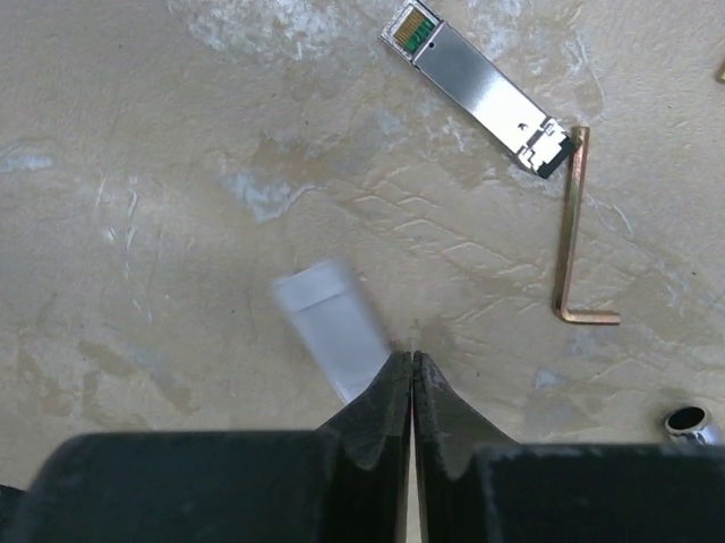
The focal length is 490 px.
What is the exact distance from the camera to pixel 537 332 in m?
0.156

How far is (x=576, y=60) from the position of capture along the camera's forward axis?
0.130m

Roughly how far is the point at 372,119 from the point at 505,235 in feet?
0.172

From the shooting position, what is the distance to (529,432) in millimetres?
169

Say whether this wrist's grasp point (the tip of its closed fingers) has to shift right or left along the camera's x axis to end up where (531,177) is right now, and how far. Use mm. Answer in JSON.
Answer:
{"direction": "right", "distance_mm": 35}

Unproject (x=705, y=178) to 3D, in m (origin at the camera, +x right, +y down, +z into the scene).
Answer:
(0.102, -0.028, 0.136)

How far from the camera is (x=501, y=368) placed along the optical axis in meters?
0.162

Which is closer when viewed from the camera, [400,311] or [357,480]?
[357,480]

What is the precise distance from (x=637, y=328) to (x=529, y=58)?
9.2cm

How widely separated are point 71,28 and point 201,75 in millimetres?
34

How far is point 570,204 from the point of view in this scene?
13.9cm

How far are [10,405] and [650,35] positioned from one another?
0.767ft

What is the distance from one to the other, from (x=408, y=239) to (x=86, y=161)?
96mm

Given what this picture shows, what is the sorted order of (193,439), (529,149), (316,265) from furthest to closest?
(316,265)
(529,149)
(193,439)

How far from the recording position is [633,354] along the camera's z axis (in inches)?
6.15

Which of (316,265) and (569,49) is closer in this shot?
(569,49)

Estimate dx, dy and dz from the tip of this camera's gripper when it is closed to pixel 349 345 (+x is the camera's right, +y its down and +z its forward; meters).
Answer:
(-0.019, -0.004, 0.015)

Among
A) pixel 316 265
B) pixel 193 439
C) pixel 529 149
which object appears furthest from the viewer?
pixel 316 265

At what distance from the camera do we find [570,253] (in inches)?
5.66

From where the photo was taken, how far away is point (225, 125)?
0.472 ft

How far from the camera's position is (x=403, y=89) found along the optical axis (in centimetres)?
13.7

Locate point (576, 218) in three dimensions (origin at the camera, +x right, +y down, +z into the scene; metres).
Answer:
(0.063, -0.016, 0.140)

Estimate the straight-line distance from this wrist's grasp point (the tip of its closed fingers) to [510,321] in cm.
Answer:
3.6

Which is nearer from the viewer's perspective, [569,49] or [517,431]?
[569,49]

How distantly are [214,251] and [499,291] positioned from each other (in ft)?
0.293

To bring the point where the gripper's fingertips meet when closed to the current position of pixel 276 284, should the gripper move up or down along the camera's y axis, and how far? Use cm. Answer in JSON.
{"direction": "up", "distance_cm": 2.4}

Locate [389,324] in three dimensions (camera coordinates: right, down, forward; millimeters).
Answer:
(9, 17, 160)
